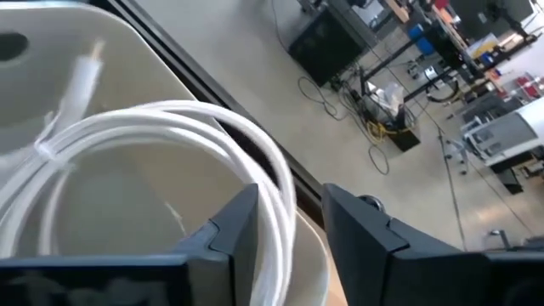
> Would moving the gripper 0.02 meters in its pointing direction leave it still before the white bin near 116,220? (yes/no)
Yes.
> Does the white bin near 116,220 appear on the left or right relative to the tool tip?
left
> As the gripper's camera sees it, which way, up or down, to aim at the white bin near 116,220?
down
